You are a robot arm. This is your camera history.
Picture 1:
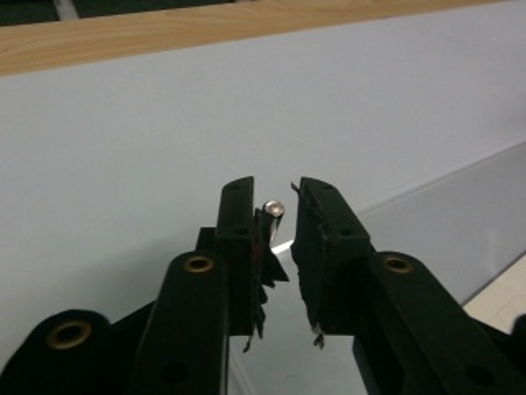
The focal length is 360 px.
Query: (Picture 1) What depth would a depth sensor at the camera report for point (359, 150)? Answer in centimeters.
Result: It's 22.0 centimetres away.
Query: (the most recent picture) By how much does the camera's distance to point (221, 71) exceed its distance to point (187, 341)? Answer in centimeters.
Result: Estimated 19.1 centimetres.
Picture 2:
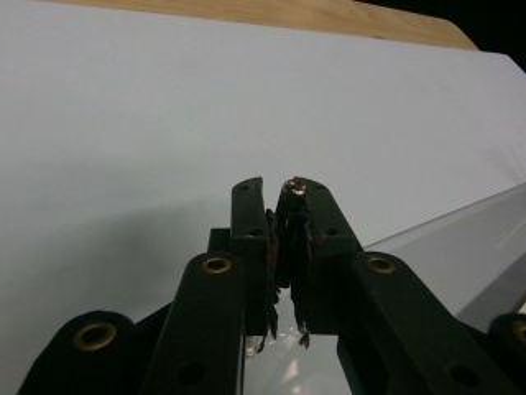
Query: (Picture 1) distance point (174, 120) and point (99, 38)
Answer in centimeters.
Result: About 12.6 centimetres.
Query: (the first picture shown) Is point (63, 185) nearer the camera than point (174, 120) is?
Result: yes
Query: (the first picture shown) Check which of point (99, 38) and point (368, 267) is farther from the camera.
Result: Point (99, 38) is further away.
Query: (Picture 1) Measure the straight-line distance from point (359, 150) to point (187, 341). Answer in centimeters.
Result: Around 18.9 centimetres.
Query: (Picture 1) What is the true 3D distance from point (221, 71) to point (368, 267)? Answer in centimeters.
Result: Roughly 20.5 centimetres in a straight line.
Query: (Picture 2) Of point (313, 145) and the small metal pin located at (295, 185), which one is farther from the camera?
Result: I'd go with point (313, 145).
